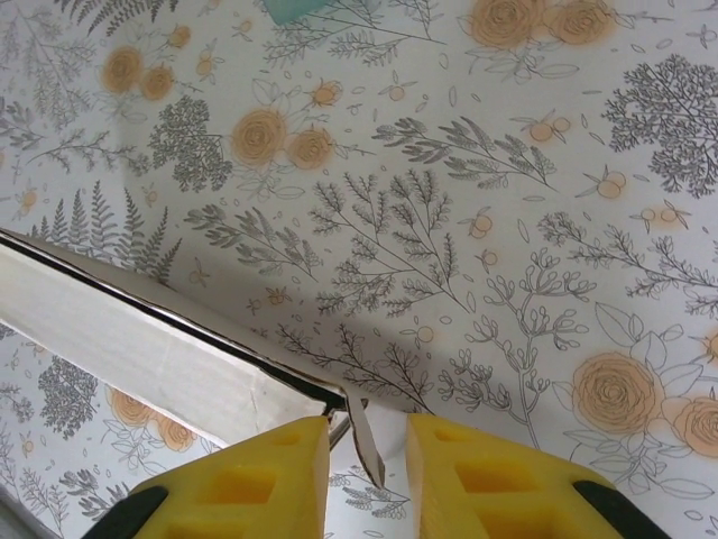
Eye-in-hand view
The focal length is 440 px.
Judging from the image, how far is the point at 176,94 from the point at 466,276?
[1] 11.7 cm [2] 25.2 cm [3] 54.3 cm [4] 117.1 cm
2
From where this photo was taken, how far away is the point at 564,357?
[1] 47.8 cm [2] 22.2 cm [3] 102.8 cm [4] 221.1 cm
2
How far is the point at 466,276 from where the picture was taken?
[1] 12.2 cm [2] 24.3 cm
2
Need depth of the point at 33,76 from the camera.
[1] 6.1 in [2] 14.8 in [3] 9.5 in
2
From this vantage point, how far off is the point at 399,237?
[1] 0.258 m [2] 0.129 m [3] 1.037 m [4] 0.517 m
1
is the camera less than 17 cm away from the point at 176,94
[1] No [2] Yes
1
